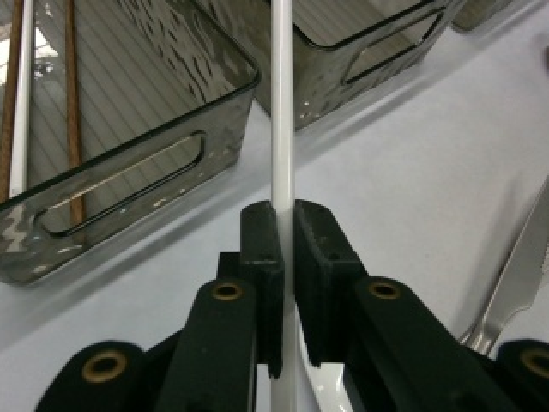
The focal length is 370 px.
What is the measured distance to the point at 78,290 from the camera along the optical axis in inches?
7.61

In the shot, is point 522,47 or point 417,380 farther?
point 522,47

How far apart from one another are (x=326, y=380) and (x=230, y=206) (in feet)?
0.365

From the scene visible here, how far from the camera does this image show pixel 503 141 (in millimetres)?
291

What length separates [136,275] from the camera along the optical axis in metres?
0.202

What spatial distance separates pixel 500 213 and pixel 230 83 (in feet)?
0.663

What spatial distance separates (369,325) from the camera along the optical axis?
6.4cm

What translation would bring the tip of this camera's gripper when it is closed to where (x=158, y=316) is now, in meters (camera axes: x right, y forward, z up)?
(-0.065, 0.082, -0.052)

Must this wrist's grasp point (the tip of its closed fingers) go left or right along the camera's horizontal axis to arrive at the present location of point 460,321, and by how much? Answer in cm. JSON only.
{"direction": "right", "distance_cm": 10.8}

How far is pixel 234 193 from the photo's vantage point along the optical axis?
233 millimetres

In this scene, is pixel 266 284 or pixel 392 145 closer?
pixel 266 284

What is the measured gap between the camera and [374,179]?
0.840ft

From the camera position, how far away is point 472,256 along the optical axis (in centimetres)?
24.6

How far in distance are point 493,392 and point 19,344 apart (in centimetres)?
20.7

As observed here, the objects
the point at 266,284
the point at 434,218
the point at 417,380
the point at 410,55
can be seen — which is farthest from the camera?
the point at 410,55

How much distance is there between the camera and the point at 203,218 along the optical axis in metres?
0.223

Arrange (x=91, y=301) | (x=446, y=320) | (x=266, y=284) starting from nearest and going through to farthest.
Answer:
(x=266, y=284) → (x=91, y=301) → (x=446, y=320)

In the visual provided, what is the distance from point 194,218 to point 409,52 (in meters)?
0.191

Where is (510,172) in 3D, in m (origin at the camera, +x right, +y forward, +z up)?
(0.171, 0.280, 0.024)

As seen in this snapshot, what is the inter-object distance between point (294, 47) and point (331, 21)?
13.4cm

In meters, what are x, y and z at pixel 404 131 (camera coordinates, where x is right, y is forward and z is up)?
(0.094, 0.277, 0.054)

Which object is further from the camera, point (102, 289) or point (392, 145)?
point (392, 145)

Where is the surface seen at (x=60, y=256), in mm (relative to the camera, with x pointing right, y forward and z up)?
(-109, 182, -26)

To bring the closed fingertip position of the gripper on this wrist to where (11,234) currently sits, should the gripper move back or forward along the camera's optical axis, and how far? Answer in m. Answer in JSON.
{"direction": "forward", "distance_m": 0.028}

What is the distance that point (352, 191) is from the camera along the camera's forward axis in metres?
0.249

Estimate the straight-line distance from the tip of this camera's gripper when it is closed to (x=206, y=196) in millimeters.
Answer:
124

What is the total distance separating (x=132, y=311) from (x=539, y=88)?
35.8 cm
